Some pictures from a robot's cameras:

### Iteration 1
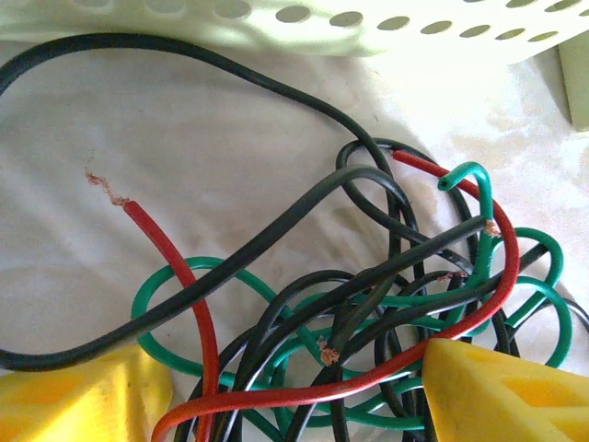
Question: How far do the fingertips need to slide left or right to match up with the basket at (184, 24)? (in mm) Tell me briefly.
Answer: From here, 25 millimetres left.


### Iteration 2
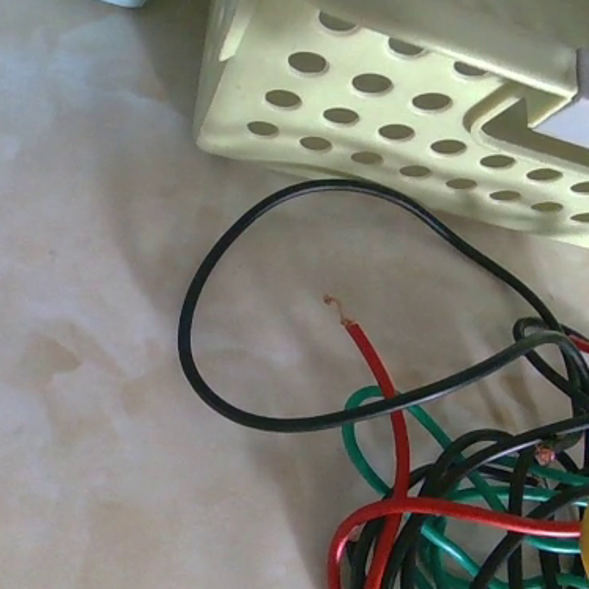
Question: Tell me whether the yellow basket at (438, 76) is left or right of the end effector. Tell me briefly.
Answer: right

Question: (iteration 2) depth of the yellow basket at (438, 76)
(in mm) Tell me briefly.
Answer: 125 millimetres or so.


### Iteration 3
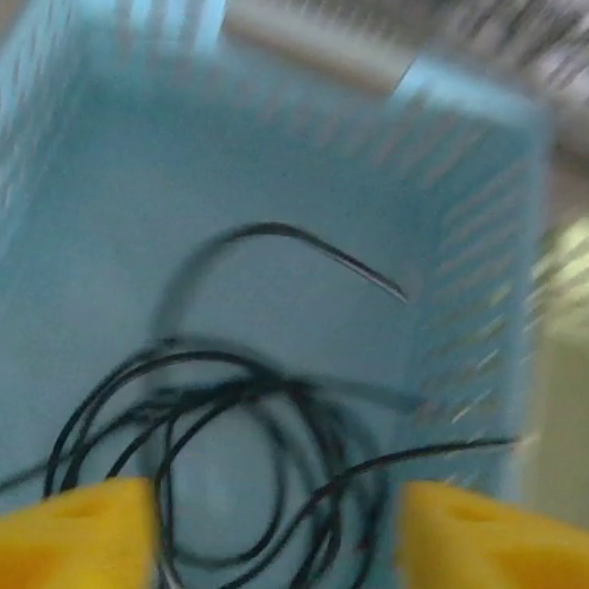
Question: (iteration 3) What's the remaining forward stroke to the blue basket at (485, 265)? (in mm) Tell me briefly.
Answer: 166 millimetres in the pointing direction.

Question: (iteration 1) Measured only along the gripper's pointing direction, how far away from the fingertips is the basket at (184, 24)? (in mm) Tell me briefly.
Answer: Estimated 27 millimetres.

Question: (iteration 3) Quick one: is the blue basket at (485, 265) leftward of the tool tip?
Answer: no

